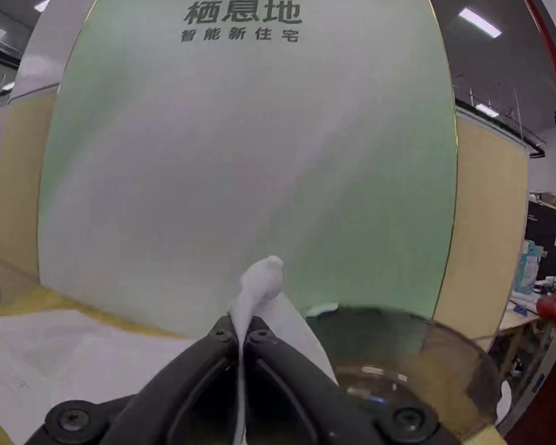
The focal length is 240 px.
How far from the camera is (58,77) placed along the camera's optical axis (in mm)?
453

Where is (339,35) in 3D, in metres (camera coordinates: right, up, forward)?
(0.168, 0.449, 0.467)

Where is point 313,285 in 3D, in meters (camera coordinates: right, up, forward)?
(0.076, -0.132, 0.500)

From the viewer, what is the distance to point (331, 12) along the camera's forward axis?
462 mm

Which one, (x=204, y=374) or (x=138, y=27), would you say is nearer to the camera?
(x=204, y=374)

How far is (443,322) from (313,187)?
494 millimetres

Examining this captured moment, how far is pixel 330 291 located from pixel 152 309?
0.413 meters

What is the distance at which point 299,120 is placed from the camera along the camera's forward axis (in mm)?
479

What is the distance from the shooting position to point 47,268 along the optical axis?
48.6cm

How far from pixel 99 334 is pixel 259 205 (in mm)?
474

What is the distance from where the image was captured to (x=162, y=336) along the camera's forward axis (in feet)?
1.612

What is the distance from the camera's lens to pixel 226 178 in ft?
1.586

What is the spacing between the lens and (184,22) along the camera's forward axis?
45.6 centimetres

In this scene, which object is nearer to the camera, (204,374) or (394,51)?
(204,374)

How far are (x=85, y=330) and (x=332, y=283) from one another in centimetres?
58.0

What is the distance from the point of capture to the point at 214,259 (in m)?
0.494

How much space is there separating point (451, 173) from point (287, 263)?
17.56 inches

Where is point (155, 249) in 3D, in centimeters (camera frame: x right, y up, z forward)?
(-27.0, -6.3, 49.0)

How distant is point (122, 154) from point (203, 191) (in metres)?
0.230

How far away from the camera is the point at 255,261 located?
0.495 meters

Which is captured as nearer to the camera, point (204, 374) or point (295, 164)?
point (204, 374)
